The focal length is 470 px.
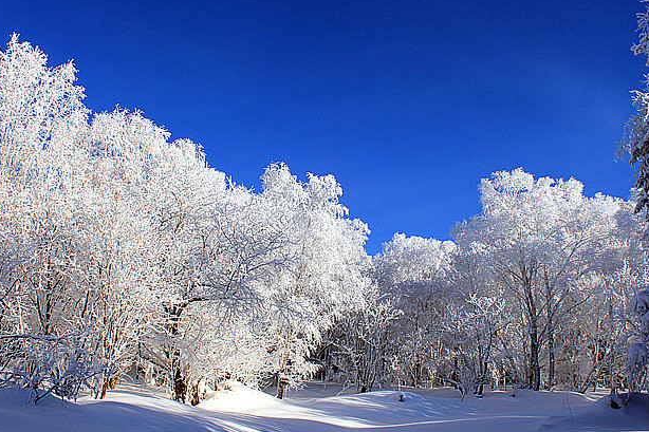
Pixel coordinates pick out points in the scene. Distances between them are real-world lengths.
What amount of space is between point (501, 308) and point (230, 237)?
14293 mm

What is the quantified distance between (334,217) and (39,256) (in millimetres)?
15118

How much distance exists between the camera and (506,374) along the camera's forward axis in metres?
27.0

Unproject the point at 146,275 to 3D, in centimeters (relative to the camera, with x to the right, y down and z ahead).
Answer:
(-419, 139, 1107)

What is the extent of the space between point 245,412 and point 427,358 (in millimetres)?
21370

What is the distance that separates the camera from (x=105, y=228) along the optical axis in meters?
10.7

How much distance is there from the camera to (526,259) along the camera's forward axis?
73.2 ft

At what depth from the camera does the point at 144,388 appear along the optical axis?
45.3ft

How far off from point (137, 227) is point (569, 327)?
2339 centimetres

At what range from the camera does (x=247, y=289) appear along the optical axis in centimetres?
1202

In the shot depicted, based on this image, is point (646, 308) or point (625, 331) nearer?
point (646, 308)

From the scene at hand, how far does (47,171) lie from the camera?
1451 cm

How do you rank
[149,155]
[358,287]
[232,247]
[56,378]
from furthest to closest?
1. [358,287]
2. [149,155]
3. [232,247]
4. [56,378]

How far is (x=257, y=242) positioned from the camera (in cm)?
1265

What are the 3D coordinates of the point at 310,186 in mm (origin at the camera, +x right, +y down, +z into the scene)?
(-738, -1541, 24304)

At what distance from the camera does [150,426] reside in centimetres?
568

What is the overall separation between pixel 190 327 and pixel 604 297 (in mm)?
18849

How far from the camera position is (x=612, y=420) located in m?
8.21

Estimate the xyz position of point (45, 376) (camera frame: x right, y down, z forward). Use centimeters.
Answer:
(-355, 204, 601)

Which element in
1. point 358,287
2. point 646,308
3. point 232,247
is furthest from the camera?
point 358,287

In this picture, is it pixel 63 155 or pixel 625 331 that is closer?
pixel 63 155

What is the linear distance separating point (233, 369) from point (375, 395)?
18.7 feet
